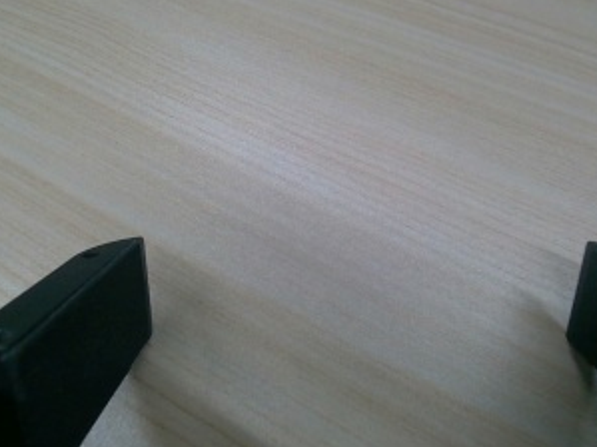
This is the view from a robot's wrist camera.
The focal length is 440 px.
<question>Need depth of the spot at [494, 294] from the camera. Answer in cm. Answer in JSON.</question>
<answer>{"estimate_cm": 9.9}</answer>
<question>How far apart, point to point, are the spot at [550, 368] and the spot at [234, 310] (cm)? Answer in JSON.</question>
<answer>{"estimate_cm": 7.0}</answer>
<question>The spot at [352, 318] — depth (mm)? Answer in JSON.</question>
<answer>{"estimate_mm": 98}</answer>
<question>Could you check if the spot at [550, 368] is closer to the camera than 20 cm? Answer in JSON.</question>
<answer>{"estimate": true}</answer>
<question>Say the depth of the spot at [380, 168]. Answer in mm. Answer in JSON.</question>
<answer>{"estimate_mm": 115}</answer>
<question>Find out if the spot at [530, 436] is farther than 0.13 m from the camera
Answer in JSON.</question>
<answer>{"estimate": false}</answer>
